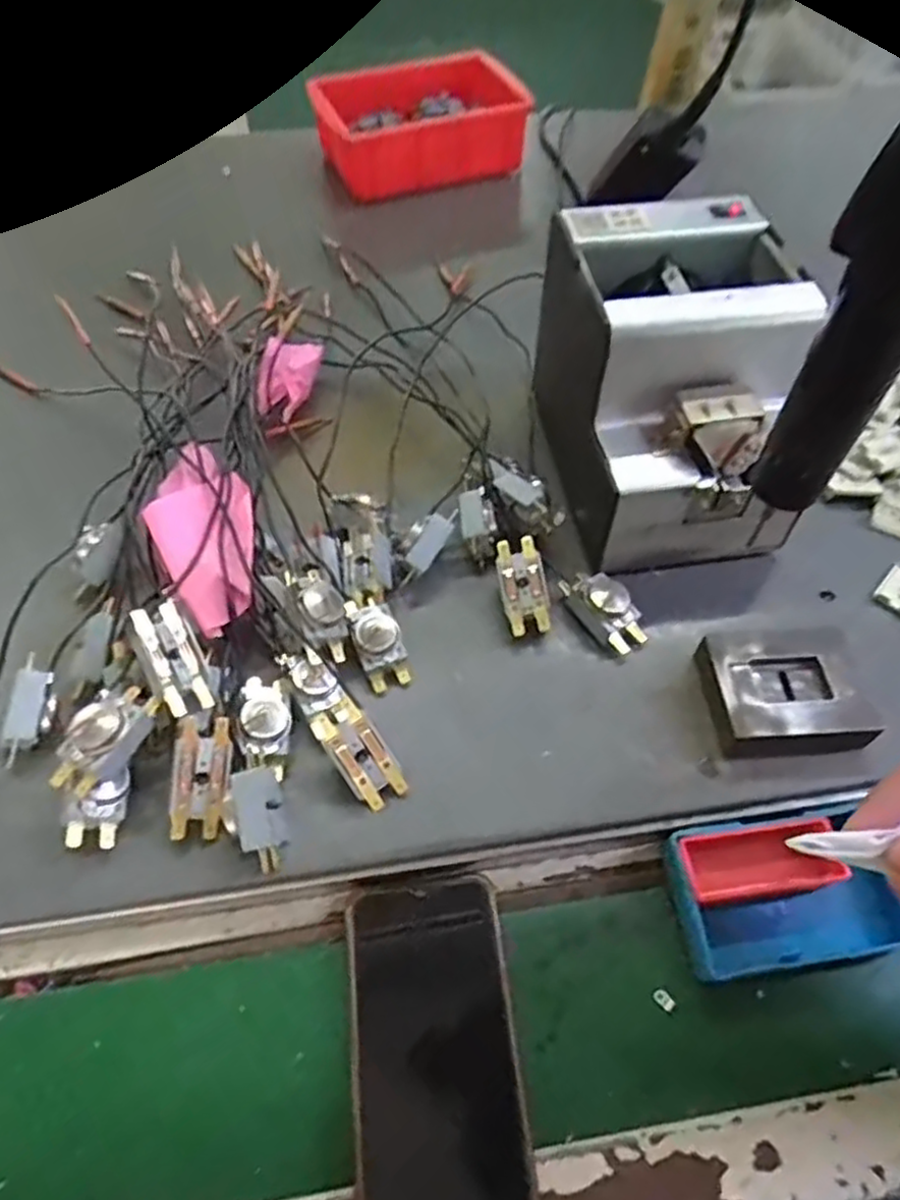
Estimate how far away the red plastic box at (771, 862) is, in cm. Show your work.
Edge pixels: (692, 893), (848, 868)
Real size ≈ 8.5 cm
Size in pixels = √((848 − 692)² + (893 − 868)²) = 158 px
Focal length ≈ 730 px
Depth = focal length × real size / size in pixels = 730 × 8.5 / 158 = 39.3 cm
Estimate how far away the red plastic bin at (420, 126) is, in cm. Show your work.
Edge pixels: (320, 145), (534, 101)
Real size ≈ 22.4 cm
Size in pixels = √((534 − 320)² + (145 − 101)²) = 218 px
Depth = focal length × real size / size in pixels = 730 × 22.4 / 218 = 75.0 cm
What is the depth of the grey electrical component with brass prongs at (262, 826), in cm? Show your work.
Edge pixels: (251, 767), (267, 873)
Real size ≈ 5.3 cm
Size in pixels = √((267 − 251)² + (873 − 767)²) = 107 px
Depth = focal length × real size / size in pixels = 730 × 5.3 / 107 = 36.2 cm
